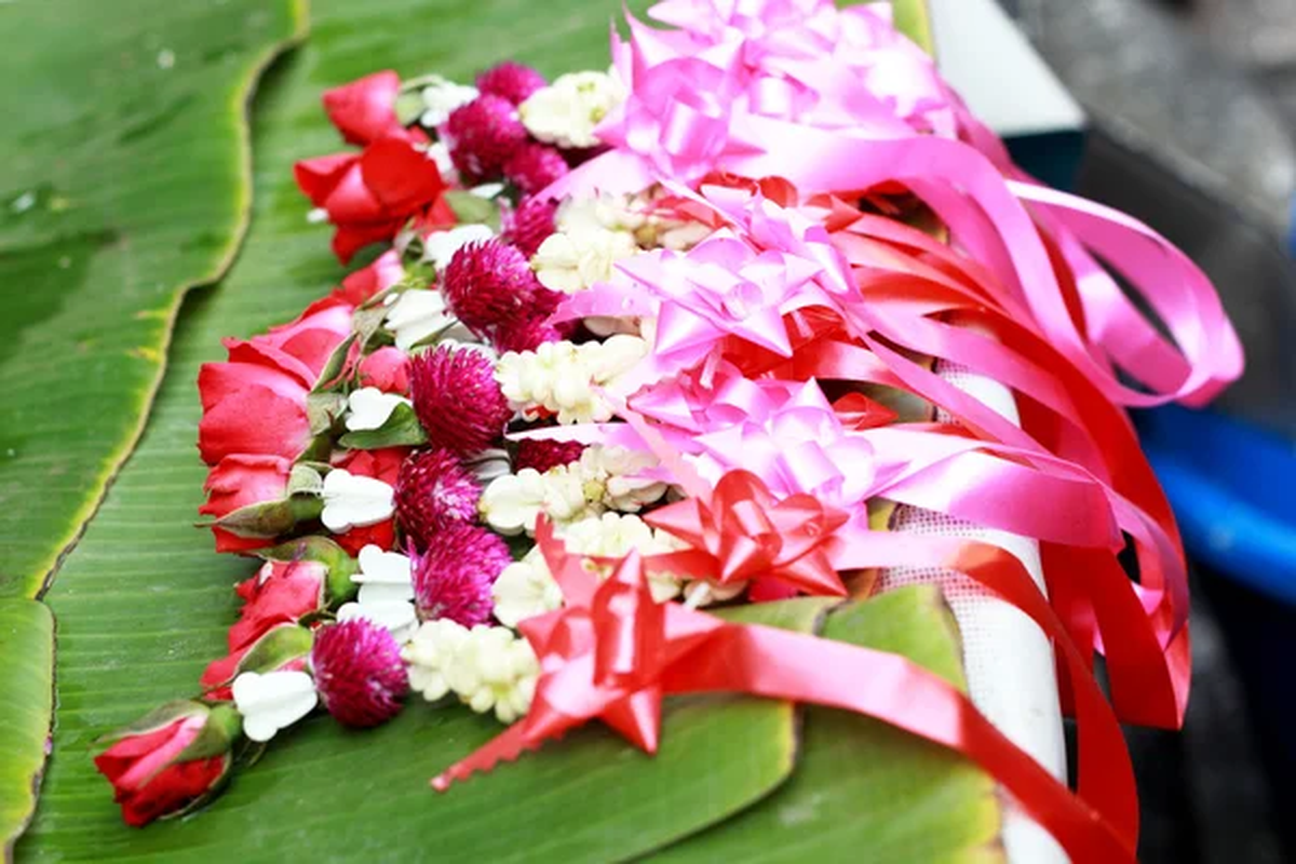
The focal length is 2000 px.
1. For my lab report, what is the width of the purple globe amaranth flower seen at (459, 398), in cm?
About 2.0cm.
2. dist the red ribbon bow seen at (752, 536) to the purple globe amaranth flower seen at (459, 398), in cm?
About 8.3cm.
